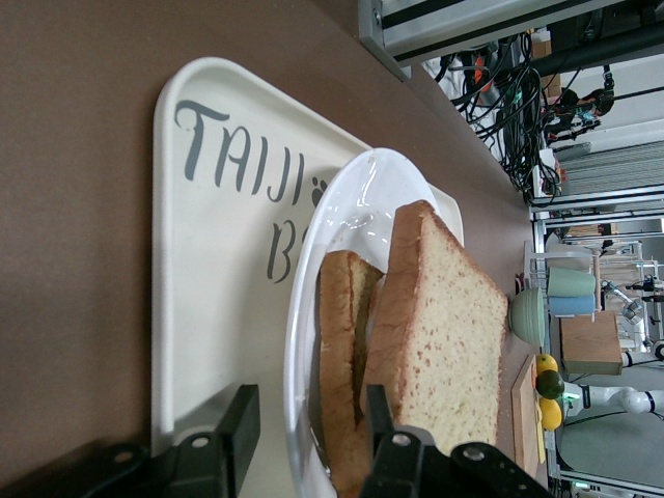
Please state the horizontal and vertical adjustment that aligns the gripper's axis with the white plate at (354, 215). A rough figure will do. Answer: Slide 0.02 m right and 0.08 m up.
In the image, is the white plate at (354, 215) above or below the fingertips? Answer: The white plate at (354, 215) appears above the fingertips in the image.
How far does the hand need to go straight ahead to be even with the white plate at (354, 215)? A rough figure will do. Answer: 0.06 m from the fingertips.
